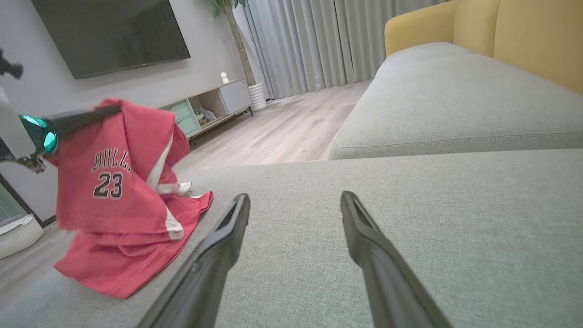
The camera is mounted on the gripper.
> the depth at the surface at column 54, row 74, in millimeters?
1566 mm, roughly.
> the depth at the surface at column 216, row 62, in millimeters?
2921 mm, roughly.
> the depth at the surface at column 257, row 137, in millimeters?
2124 mm, roughly.
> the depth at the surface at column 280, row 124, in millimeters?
2295 mm, roughly.
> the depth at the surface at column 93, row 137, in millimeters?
274 mm, roughly.
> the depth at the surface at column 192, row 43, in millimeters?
2603 mm, roughly.
